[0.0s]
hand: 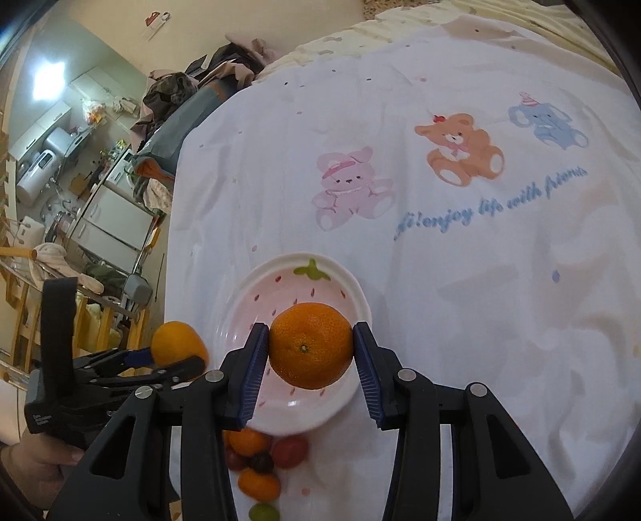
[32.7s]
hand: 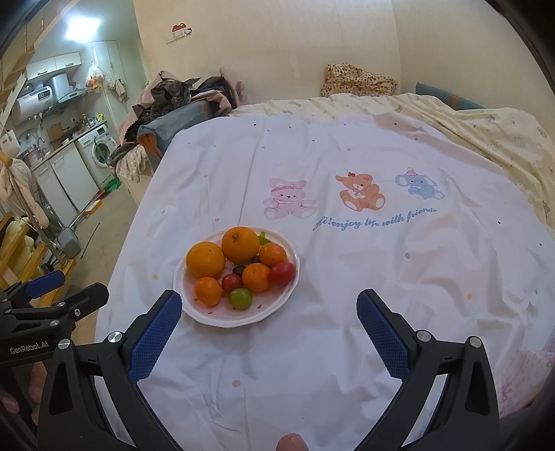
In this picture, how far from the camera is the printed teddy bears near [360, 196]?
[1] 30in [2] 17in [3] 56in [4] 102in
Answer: [2] 17in
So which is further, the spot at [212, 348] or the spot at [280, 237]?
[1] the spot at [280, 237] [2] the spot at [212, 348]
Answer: [1] the spot at [280, 237]
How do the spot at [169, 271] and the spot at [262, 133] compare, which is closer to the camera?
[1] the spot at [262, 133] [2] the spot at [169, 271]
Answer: [2] the spot at [169, 271]
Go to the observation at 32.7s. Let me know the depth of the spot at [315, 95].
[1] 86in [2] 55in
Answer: [2] 55in
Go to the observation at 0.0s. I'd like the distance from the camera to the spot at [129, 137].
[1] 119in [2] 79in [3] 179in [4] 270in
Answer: [2] 79in
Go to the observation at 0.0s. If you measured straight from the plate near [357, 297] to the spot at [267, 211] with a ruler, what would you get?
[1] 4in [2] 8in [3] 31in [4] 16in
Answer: [2] 8in
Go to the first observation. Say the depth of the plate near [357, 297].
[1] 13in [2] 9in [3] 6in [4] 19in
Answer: [2] 9in
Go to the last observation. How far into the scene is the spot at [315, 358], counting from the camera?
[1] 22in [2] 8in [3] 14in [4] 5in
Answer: [2] 8in
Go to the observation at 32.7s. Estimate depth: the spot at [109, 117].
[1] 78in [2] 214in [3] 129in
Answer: [1] 78in
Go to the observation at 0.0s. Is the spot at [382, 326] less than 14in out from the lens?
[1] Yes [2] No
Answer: [1] Yes
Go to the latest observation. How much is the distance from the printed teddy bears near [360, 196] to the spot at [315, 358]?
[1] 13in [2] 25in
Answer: [1] 13in
